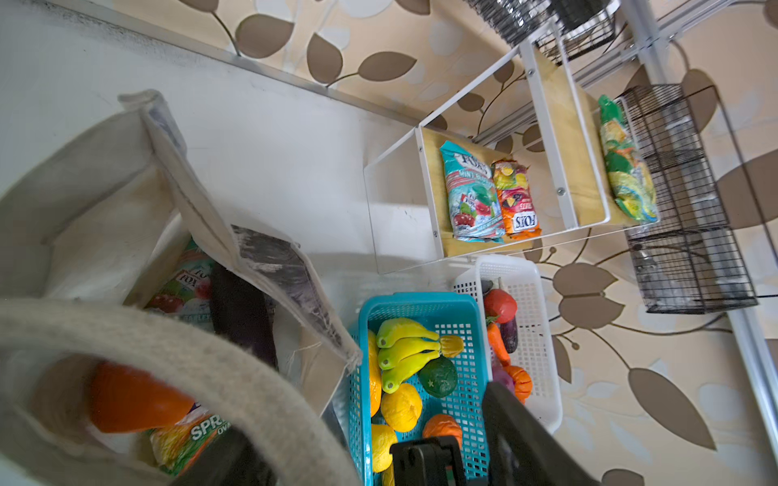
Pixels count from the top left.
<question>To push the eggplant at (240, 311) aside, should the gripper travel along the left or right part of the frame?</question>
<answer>Left</answer>
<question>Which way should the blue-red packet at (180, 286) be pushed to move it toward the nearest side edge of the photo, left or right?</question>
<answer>Left</answer>
